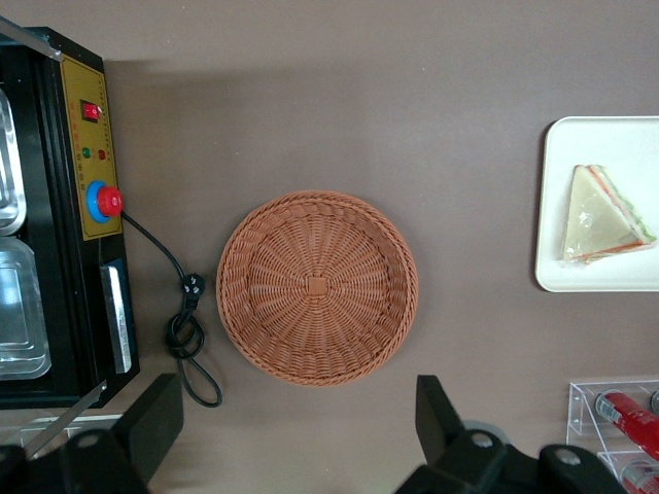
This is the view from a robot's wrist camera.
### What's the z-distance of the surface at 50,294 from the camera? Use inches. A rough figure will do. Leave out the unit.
20

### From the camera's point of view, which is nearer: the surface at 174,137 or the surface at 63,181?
surface at 63,181

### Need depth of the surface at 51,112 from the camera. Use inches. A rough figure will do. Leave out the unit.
19

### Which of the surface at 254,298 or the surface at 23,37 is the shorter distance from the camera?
surface at 23,37

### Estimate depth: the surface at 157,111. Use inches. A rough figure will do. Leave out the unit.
23

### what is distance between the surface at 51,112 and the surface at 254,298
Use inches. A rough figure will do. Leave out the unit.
14

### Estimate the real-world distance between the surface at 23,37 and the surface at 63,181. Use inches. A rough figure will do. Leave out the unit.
6

